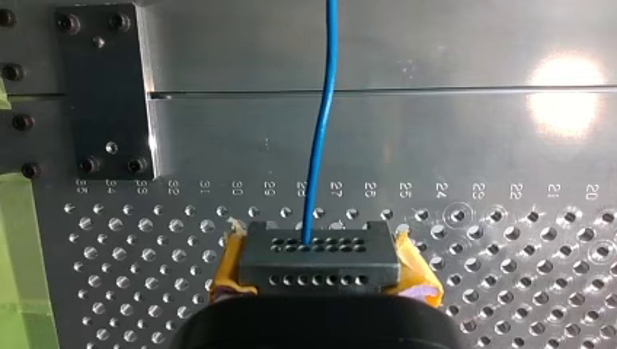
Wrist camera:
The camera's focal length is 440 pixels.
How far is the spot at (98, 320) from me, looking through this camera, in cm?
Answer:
29.9 cm
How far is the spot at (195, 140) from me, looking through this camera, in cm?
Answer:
26.0 cm
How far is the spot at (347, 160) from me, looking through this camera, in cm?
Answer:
25.2 cm
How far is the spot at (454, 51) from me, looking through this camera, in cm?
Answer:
23.1 cm
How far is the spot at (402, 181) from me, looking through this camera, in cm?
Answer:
25.1 cm
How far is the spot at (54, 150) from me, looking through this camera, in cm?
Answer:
27.1 cm
